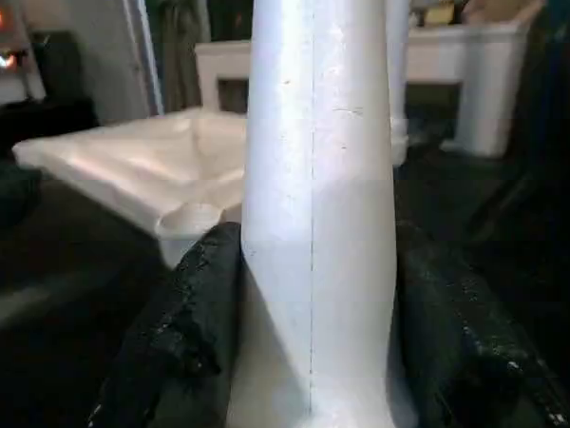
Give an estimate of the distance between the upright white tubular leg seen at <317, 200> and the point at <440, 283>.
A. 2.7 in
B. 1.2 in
B.
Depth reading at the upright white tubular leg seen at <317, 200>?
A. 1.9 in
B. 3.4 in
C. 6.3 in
B.
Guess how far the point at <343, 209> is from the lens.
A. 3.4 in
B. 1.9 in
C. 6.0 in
A.
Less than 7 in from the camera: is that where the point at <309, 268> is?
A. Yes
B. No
A.
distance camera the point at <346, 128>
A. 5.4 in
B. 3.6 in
B.
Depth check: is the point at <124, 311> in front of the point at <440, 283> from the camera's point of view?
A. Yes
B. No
B.
